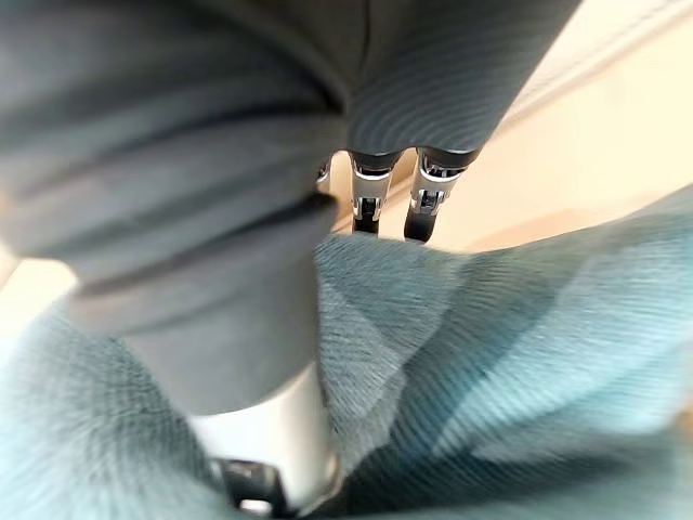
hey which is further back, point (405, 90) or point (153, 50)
point (405, 90)
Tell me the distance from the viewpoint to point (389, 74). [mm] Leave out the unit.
66
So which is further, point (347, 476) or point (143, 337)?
point (347, 476)
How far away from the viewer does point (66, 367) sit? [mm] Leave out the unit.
80
